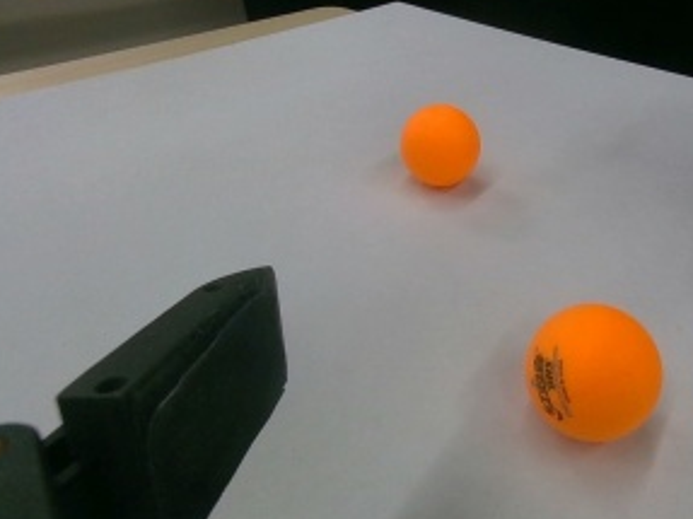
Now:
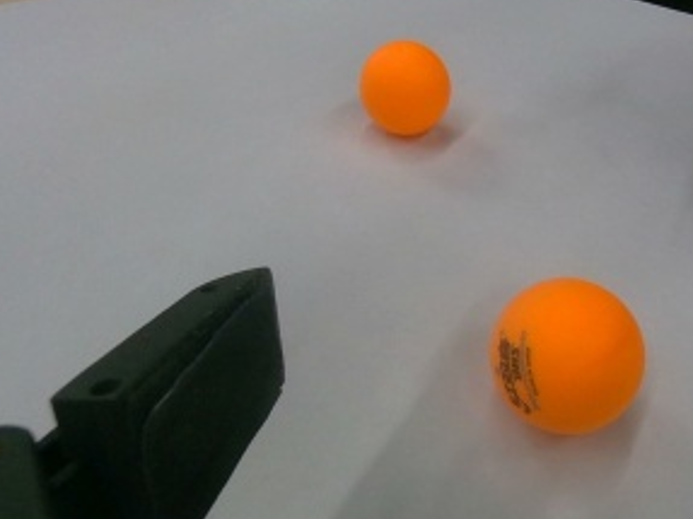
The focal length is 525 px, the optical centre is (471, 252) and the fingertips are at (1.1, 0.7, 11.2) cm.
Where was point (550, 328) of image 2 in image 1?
[579, 344]
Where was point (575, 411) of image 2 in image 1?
[603, 416]
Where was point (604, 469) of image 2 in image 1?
[630, 476]
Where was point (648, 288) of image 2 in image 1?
[665, 319]
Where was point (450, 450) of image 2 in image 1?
[489, 456]
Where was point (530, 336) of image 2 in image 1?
[561, 350]
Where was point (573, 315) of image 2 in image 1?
[599, 332]
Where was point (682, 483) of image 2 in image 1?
out of view
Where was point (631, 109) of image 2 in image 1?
[646, 162]
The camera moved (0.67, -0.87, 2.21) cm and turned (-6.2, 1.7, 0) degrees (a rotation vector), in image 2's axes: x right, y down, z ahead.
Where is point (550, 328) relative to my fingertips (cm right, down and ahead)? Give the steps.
Match in image 1: (579, 344)
Lens distortion: small
With the camera's turn undone = (579, 344) rotated by (6.2, -1.7, 0) degrees = (562, 286)
Shift in y = 286 - 328 = -42 px
Pixels from centre = 286 - 252 = 34 px
Depth = (focal length * move down - pixels from centre * move ahead) / shift = (525 * (-0.87) - 34 * 2.21) / (-42) = (-456.75 - 75.14) / (-42) = -531.89 / (-42) = 12.7 cm
Right of the camera = (x - centre x) * depth / focal length = (550 - 471) * 12.7 / 525 = 1.9 cm
Down from the camera = (y - centre y) * depth / focal length = (328 - 252) * 12.7 / 525 = 1.8 cm
Offset = (right, down, depth) - fingertips = (1.9, 1.8, 12.7) - (1.1, 0.7, 11.2) = (0.8, 1.1, 1.5) cm
Is that point where the fingertips would close? maybe
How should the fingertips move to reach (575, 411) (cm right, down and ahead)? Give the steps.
Match in image 1: (603, 416)
Lens distortion: small
With the camera's turn undone = (603, 416) rotated by (6.2, -1.7, 0) degrees = (583, 355)
Shift in y = 355 - 411 = -56 px
Pixels from centre = 355 - 252 = 103 px
Depth = (focal length * move down - pixels from centre * move ahead) / shift = (525 * (-0.87) - 103 * 2.21) / (-56) = (-456.75 - 227.63) / (-56) = -684.38 / (-56) = 12.2 cm
Right of the camera = (x - centre x) * depth / focal length = (575 - 471) * 12.2 / 525 = 2.4 cm
Down from the camera = (y - centre y) * depth / focal length = (411 - 252) * 12.2 / 525 = 3.7 cm
Offset = (right, down, depth) - fingertips = (2.4, 3.7, 12.2) - (1.1, 0.7, 11.2) = (1.3, 3.0, 1.0) cm
Is that point where the fingertips would close? no
